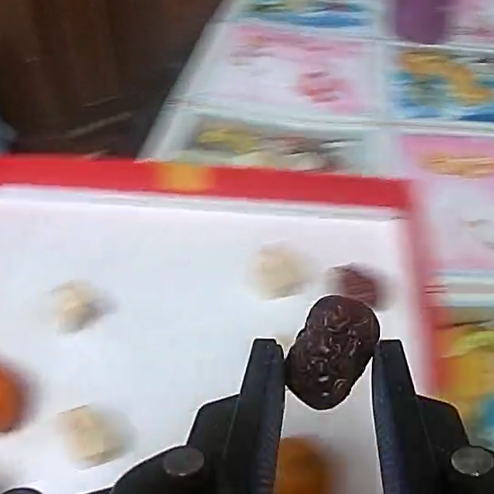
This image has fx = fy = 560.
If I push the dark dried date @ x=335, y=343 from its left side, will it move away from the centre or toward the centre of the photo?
away from the centre
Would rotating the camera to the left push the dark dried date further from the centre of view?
yes
